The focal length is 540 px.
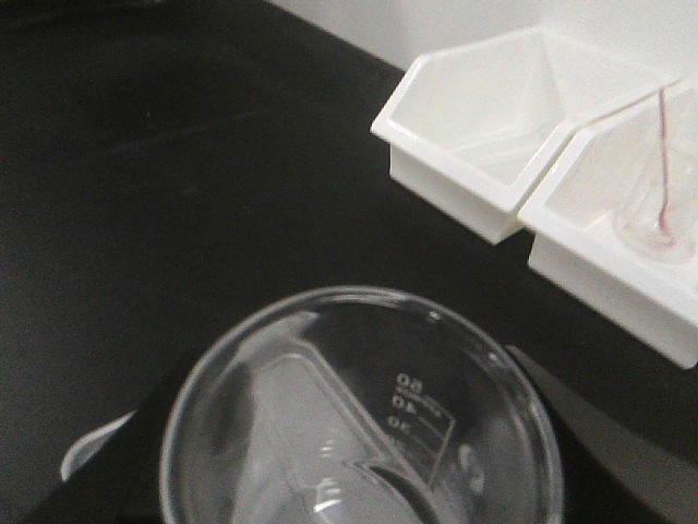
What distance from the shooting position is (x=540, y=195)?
39.2 cm

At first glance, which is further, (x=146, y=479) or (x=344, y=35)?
(x=344, y=35)

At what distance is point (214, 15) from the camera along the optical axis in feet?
2.937

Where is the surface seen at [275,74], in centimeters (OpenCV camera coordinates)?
(-9.9, -23.4, 75.2)

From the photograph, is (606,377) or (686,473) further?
(606,377)

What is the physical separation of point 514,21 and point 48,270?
525 mm

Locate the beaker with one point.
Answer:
[420, 399]

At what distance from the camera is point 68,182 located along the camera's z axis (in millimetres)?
514

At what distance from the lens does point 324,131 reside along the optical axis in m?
0.640

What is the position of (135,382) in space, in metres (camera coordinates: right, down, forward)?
(-0.134, 0.089, 0.346)

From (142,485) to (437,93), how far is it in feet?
1.539

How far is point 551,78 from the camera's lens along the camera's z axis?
0.579 m

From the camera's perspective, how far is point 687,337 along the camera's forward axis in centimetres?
34.9

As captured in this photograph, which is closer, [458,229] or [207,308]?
[207,308]

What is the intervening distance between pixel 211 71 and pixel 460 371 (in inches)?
27.77

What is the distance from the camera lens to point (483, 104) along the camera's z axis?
1.805 feet

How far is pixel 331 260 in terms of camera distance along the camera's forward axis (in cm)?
45.5

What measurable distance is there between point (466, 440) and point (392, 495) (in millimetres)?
24
